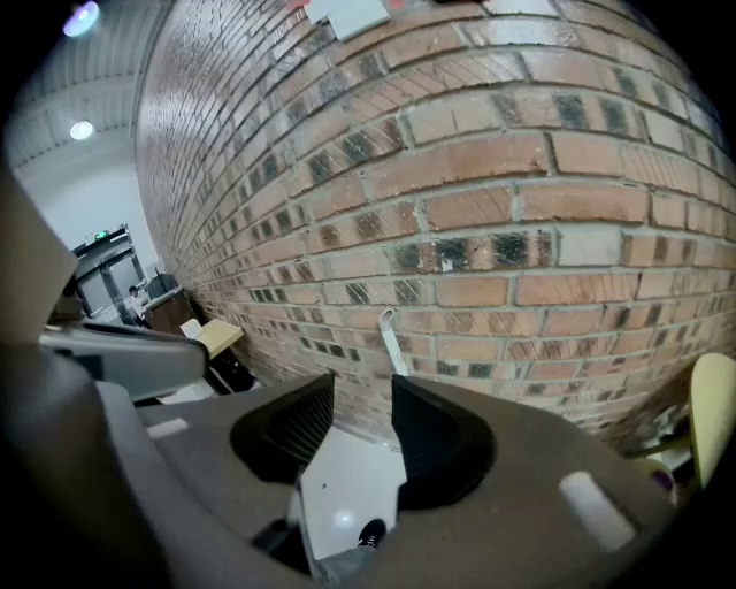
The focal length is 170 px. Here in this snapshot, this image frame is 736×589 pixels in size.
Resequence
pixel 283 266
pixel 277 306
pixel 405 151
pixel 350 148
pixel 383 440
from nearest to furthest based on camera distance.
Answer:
pixel 405 151
pixel 350 148
pixel 283 266
pixel 277 306
pixel 383 440

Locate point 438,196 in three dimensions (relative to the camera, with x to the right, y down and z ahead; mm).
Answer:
(94, -126, 202)

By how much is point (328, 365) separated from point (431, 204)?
526 millimetres

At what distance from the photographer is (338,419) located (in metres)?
0.794

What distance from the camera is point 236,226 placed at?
41.9 cm

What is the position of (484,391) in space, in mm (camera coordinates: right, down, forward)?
(262, 223, 314)

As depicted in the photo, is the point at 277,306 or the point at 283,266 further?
the point at 277,306

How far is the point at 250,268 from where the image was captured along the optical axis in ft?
1.589

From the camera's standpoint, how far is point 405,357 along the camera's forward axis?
36.6 cm

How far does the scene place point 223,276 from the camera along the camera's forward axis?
0.625 meters

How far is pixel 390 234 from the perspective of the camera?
0.841ft

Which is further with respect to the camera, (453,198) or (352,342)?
(352,342)

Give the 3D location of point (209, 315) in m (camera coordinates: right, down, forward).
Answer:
(-1.336, 0.201, 1.174)

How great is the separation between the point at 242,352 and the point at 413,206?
1449 mm

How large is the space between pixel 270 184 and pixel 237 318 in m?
0.748

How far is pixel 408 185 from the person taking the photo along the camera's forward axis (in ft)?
0.696

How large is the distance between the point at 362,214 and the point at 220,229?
55.0cm

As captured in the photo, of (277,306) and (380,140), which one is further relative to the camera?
(277,306)

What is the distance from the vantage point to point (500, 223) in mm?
182

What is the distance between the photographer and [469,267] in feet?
0.741

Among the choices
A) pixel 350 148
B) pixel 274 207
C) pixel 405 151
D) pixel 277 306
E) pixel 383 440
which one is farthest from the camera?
pixel 383 440

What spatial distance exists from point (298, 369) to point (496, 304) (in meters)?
0.737

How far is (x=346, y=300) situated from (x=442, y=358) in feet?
0.753
